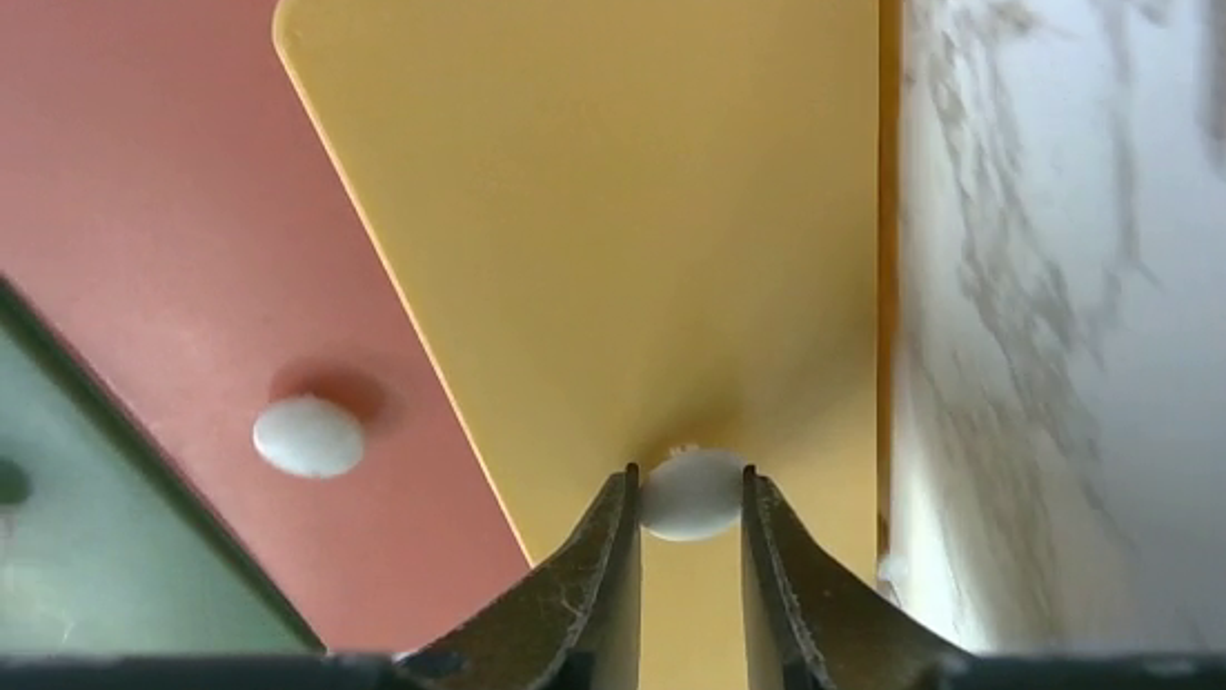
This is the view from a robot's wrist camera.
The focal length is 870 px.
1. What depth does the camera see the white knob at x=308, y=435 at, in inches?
6.7 in
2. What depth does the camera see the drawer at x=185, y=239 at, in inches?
5.7 in
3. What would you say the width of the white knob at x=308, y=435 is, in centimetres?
2.1 cm
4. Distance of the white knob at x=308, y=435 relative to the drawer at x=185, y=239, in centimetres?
4.4 cm
